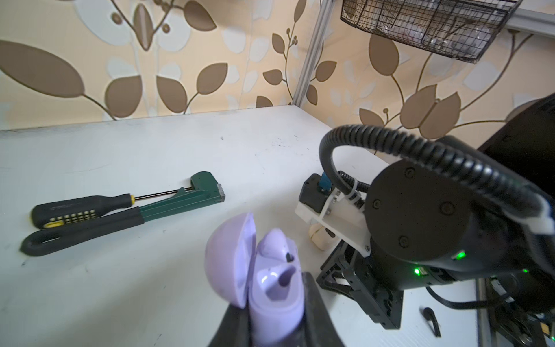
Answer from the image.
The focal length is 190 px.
Please compare the spot at (77,84) and the open lilac case at (277,295) and say which is nearer to the camera.
Options: the open lilac case at (277,295) | the spot at (77,84)
-> the open lilac case at (277,295)
Which of the two, the spot at (426,315) or the spot at (375,36), is further from the camera?
Options: the spot at (375,36) | the spot at (426,315)
-> the spot at (375,36)
How much deeper does the spot at (286,112) sit in the image than the spot at (109,158)?
Options: 0.412 meters | 0.826 meters
-> 0.412 meters
Tell me the distance between the camera and the spot at (188,20).
Options: 0.838 meters | 0.442 meters | 1.588 meters | 3.008 meters
-> 0.442 meters
Is the spot at (193,119) less than 0.7 meters away from where the picture was taken?
Options: Yes | No
-> Yes
